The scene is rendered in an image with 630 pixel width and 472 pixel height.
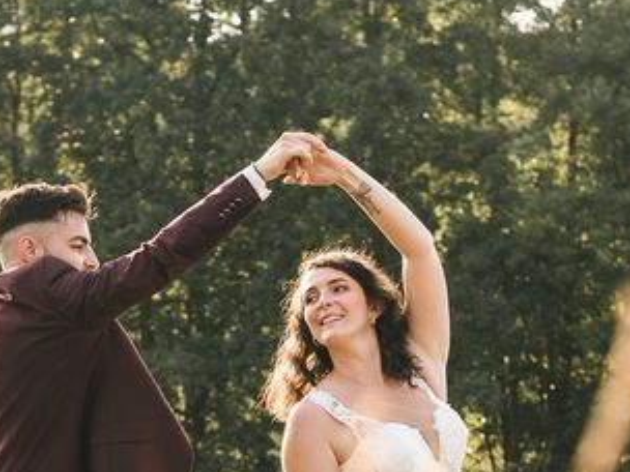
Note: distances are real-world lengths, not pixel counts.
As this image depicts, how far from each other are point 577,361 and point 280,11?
270 inches

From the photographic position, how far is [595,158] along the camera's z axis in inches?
883

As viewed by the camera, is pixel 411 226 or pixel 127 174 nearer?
pixel 411 226

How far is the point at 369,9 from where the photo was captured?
23.0 m

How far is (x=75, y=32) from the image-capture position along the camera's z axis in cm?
2297

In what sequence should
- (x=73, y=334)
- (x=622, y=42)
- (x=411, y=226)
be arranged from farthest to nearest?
(x=622, y=42)
(x=411, y=226)
(x=73, y=334)

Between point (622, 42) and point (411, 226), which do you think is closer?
point (411, 226)

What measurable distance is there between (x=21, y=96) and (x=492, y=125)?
23.6ft

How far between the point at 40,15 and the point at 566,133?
25.9 feet

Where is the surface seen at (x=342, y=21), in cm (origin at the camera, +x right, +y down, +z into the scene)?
(40, -307, 2241)

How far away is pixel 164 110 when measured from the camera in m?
22.5

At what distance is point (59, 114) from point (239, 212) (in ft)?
62.9

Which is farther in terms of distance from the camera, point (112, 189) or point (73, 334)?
point (112, 189)

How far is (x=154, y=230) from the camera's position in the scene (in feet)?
69.1

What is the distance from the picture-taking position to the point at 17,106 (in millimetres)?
23656

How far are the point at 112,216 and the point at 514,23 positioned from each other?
667 cm

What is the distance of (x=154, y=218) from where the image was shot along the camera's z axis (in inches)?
832

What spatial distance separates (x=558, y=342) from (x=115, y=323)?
19.1 m

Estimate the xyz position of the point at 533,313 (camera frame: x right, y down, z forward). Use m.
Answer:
(3.02, 1.07, 21.94)

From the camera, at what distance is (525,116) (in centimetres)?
2227

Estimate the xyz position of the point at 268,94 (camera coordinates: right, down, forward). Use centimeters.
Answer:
(-66, -201, 2218)

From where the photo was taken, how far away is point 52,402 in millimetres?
4113

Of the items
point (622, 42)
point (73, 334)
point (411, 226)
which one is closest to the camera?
point (73, 334)
